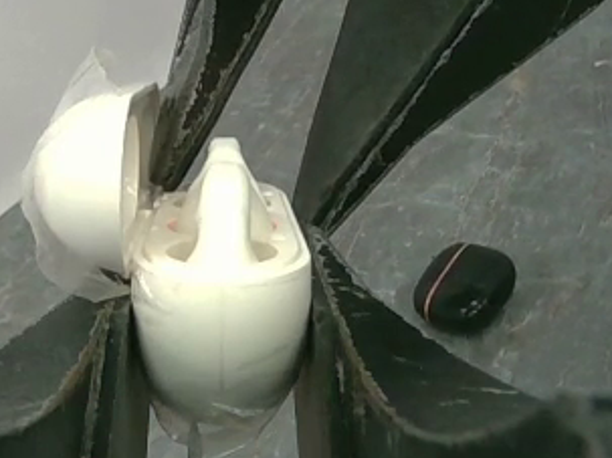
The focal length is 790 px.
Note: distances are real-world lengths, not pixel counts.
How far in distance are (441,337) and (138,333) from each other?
1.121 feet

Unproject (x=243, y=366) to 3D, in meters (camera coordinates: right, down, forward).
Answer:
(-0.007, 0.015, 0.089)

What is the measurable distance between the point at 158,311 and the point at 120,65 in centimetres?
70.1

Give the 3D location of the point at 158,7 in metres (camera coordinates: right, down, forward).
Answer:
(-0.148, -0.223, 0.770)

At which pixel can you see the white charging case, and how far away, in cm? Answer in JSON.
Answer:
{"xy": [223, 311], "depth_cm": 10.1}

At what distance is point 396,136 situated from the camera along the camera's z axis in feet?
0.486

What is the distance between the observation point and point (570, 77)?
56.0cm

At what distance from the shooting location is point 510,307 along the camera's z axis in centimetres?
42.8

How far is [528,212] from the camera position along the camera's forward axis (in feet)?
1.558

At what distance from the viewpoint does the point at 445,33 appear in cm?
13.8

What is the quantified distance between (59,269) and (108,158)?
1.9 centimetres

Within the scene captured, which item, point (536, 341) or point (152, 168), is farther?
point (536, 341)

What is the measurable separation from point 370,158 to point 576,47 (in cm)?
48.4

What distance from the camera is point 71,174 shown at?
9.9 cm

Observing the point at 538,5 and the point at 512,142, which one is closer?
the point at 538,5

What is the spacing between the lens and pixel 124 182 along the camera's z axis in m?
0.100

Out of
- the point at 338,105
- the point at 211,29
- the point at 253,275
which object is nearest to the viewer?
the point at 253,275

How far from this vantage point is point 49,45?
2.298 ft
